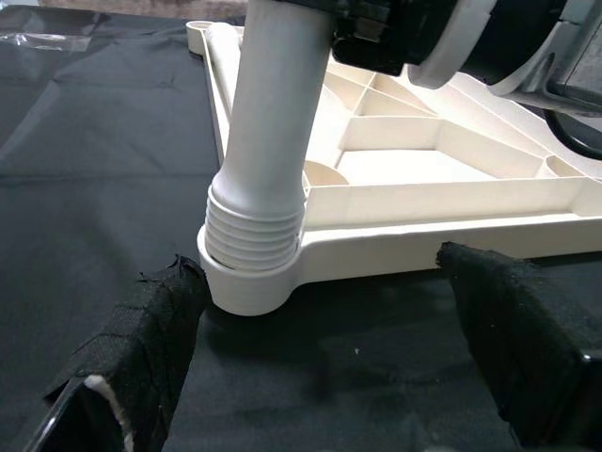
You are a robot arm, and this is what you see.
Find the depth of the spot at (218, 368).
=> Approx. 18.8 cm
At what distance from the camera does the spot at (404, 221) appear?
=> Approx. 25.1 cm
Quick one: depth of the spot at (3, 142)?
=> Approx. 32.1 cm
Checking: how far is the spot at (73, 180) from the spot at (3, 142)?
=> Approx. 9.0 cm
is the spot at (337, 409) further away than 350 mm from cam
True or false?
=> False
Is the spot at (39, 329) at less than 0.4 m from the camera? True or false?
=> True
